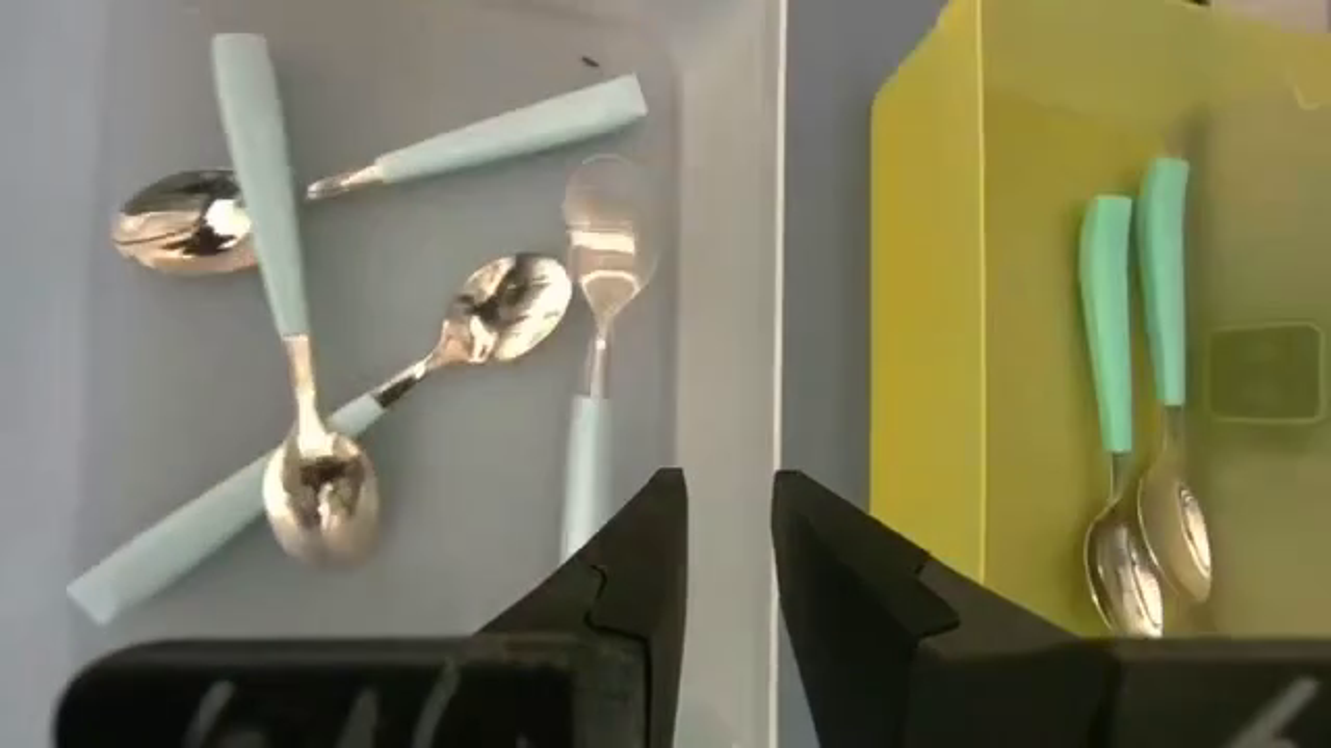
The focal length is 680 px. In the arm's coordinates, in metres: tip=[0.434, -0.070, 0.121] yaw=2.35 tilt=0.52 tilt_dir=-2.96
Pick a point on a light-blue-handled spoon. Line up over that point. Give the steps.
Light-blue-handled spoon: at (612, 258)
Going straight down, the gripper lands at: (591, 463)
Error right in the picture ≈ 0.007 m
Error up in the picture ≈ 0.069 m
Picture right, in the arm's axes = (cos(yaw), sin(yaw)) = (cos(2.35), sin(2.35)) = (-0.703, 0.711)
Picture up, in the arm's axes = (-sin(yaw), cos(yaw)) = (-0.711, -0.703)
Move = error right · picture right + error up · picture up = 0.007 · (-0.703, 0.711) + 0.069 · (-0.711, -0.703) = (-0.054, -0.044) m
Goal = tip + move = (0.434, -0.070) + (-0.054, -0.044) = (0.380, -0.114) m
Distance to move = √((-0.054)² + (-0.044)²) = 0.070 m
Lined up before moving (within 0.02 m)? 0.070 ≥ 0.02, so no
